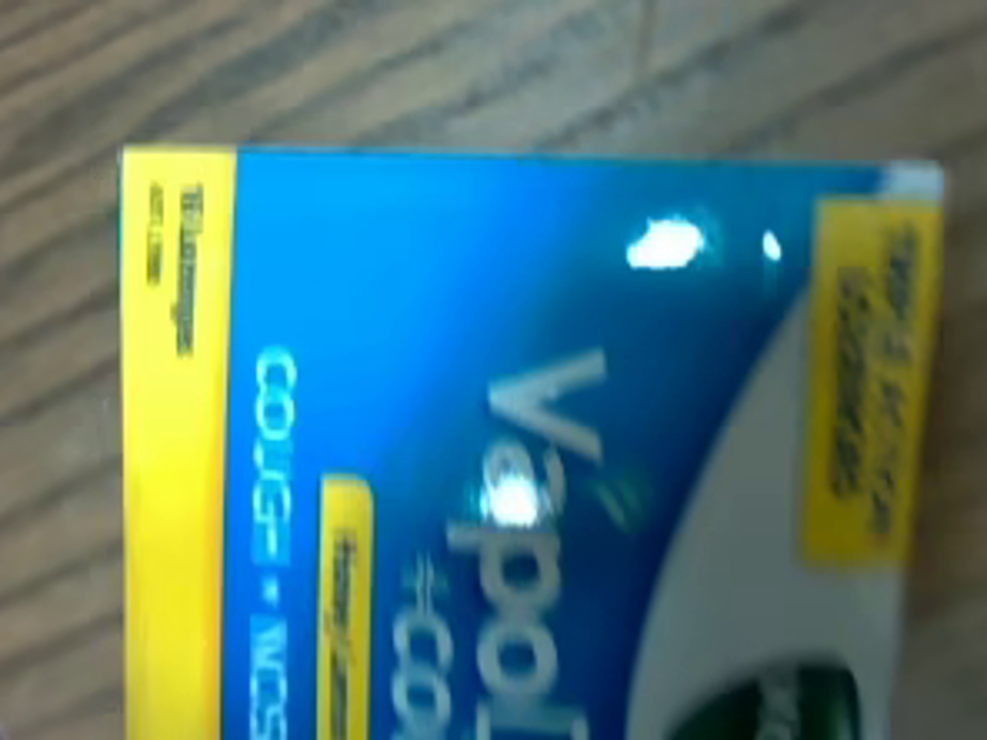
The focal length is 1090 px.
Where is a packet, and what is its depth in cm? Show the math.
Position in the image: (528, 381)
Endpoints: (128, 566), (905, 566)
Apparent size = 905 − 128 = 777 px
Physical size ≈ 7.7 cm
Distance from the camera = focal length × physical size / apparent size = 1090 × 7.7 / 777 = 10.8 cm
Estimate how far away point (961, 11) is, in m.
0.12
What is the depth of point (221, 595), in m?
0.11
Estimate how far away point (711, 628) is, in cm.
10.3
